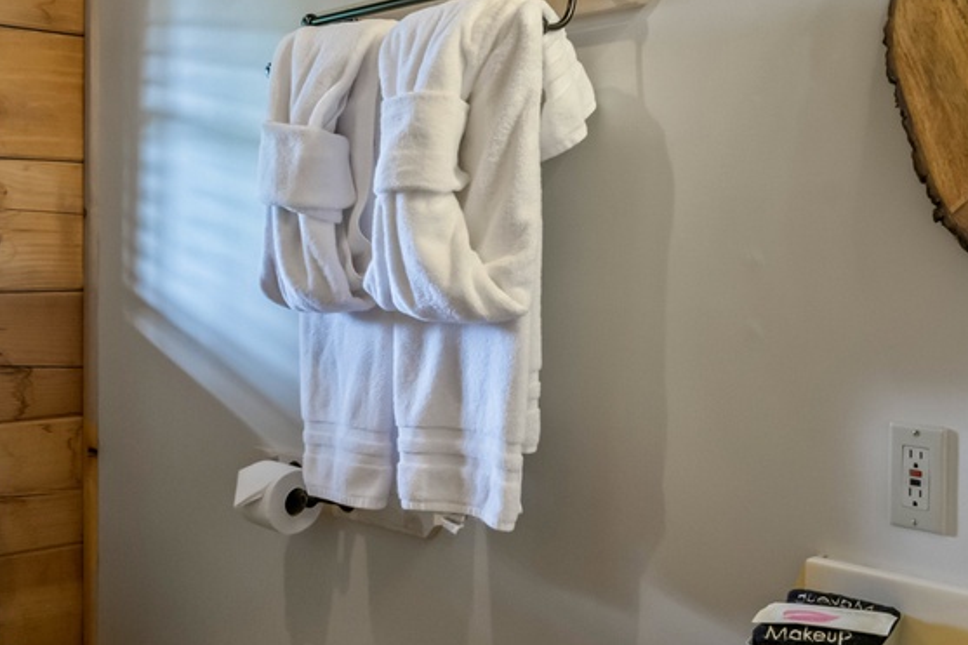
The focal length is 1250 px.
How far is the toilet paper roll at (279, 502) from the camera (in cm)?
195.6
